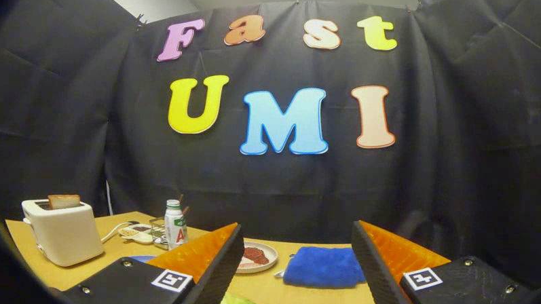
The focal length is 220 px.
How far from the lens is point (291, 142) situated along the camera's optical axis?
882 millimetres

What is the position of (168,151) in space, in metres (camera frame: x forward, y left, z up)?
(0.981, 0.489, -0.005)

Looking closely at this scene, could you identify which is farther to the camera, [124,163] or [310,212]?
[124,163]

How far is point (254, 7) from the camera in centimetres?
108.3

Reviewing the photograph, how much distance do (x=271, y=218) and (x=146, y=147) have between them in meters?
0.72

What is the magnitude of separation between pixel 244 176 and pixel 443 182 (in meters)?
0.83

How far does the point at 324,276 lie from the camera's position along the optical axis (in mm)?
402

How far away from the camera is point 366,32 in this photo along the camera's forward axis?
0.92m

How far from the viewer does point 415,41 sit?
823 mm

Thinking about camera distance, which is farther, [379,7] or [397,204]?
[379,7]

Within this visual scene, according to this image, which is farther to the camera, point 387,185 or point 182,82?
point 182,82

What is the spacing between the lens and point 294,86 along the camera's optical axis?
3.042 feet

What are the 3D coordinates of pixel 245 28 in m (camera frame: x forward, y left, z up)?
(1.052, 0.162, 0.775)

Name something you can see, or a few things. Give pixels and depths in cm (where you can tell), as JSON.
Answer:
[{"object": "blue cloth", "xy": [324, 267], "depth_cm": 42.8}, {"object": "small plate", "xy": [271, 256], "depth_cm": 57.2}, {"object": "toaster", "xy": [62, 230]}]

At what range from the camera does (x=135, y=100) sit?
1066 mm

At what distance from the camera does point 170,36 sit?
3.714 feet

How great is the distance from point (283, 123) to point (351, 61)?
47.4cm

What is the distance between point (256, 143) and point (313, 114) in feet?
0.89
